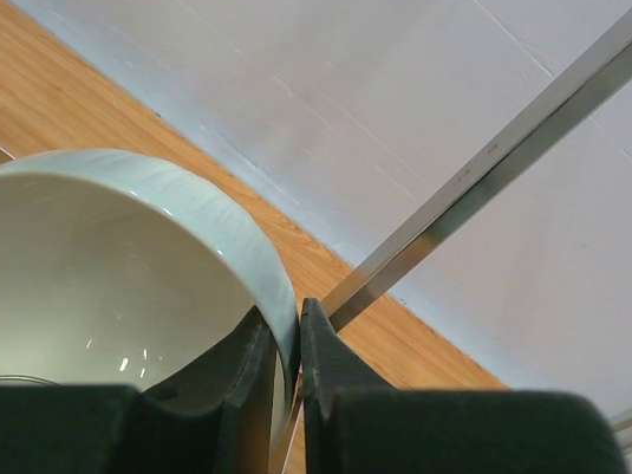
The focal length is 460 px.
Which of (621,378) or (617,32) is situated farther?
(621,378)

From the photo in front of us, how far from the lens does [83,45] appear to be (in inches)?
16.37

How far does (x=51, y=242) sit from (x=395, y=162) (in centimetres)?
33.6

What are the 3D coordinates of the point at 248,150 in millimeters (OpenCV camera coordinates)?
(-65, -83, 447)

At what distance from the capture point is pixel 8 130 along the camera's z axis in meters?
0.291

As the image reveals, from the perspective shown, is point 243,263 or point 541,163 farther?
point 541,163

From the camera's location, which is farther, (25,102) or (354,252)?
(354,252)

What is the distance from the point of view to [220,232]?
11.7cm

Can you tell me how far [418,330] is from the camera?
0.465 m

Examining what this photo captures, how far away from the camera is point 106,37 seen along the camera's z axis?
411 mm

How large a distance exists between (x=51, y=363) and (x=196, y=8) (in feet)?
1.083

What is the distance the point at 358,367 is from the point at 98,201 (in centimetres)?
8.9

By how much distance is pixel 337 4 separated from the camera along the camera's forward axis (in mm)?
367

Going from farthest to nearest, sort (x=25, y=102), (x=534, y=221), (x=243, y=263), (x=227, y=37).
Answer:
(x=534, y=221) → (x=227, y=37) → (x=25, y=102) → (x=243, y=263)

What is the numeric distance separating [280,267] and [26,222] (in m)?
0.074

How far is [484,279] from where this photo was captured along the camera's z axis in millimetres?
478

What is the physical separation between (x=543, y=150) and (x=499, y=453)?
0.139 metres

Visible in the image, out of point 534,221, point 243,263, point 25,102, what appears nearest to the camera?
point 243,263

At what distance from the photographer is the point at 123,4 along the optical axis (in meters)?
0.394

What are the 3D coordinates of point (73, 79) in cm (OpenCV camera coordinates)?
(-19.5, -12.6, 36.6)

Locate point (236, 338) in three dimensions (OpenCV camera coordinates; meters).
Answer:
(-0.018, 0.023, 0.104)

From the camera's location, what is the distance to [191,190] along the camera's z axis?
0.404 ft

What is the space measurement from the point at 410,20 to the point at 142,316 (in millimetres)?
316
